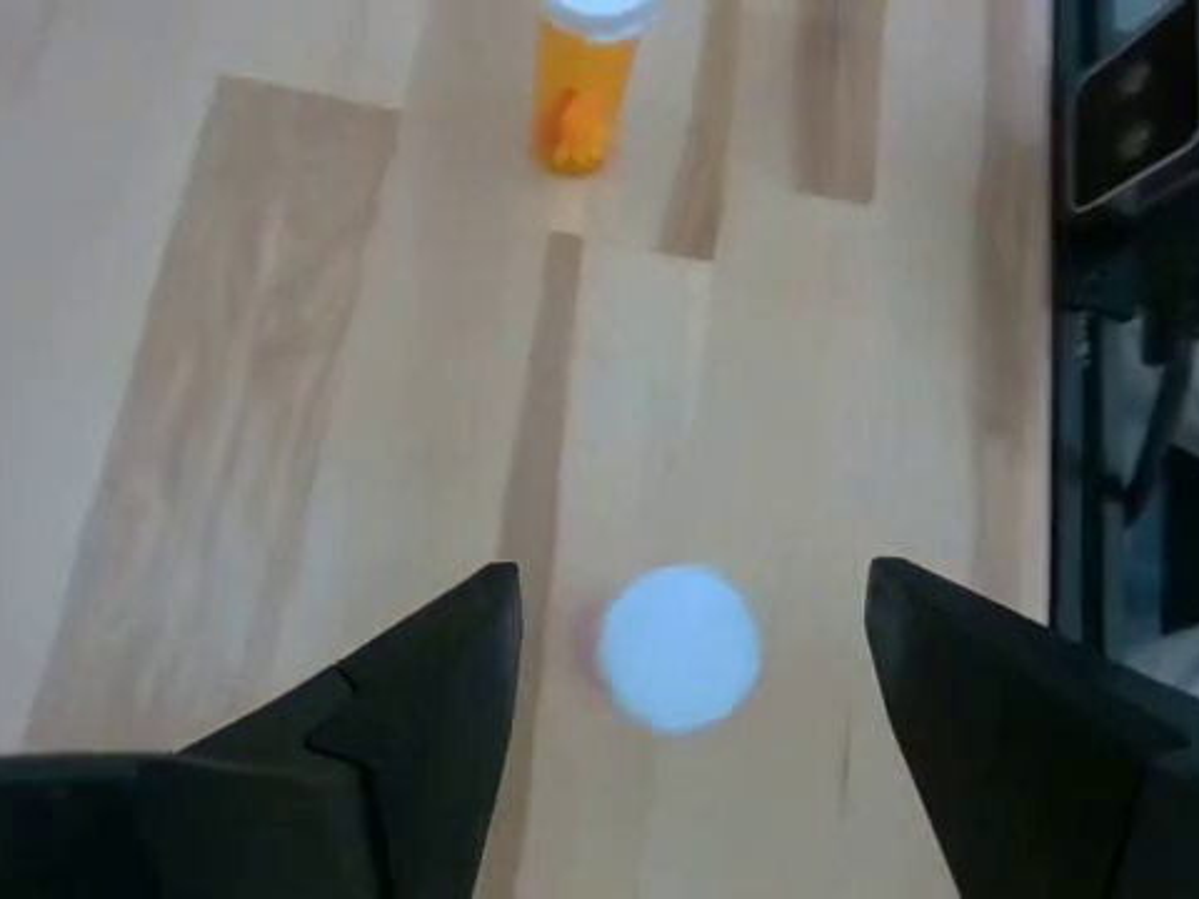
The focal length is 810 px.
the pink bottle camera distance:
5.1 in
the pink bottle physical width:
1.1 in
